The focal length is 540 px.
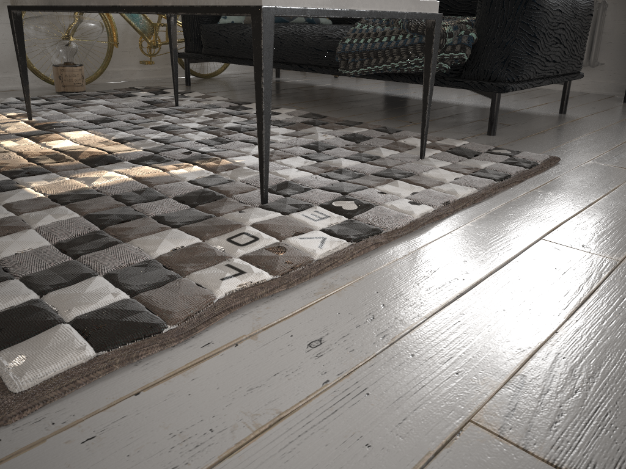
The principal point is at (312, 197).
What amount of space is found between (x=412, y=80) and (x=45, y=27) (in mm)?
1935

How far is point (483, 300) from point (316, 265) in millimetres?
292

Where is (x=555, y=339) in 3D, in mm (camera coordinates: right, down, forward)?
(357, 210, 798)

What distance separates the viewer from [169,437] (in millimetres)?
595

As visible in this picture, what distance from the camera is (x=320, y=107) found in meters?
2.84

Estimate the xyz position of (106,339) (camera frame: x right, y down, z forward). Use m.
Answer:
(-0.28, 0.19, 0.73)

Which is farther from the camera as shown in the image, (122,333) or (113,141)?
(113,141)

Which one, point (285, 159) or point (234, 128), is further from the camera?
point (234, 128)

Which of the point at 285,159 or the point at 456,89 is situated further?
the point at 456,89

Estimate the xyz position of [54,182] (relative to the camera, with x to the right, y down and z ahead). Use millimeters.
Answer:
(-682, -39, 1426)

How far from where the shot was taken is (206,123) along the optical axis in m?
2.29

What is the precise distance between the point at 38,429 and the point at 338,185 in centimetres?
96

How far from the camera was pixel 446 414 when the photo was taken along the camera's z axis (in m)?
0.64

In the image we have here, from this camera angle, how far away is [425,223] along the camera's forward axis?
1213 mm

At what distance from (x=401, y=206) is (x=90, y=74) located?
3.01 meters

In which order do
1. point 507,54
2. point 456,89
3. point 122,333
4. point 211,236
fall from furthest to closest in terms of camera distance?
1. point 456,89
2. point 507,54
3. point 211,236
4. point 122,333

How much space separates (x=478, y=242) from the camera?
1.14 m

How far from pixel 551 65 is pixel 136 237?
197 centimetres

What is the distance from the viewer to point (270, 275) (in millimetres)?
928

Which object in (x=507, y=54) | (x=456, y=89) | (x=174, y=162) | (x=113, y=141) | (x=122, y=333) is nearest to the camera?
(x=122, y=333)

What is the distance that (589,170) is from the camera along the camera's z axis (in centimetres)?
172

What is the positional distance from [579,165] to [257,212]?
117 cm

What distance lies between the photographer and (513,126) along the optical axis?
2.43 meters
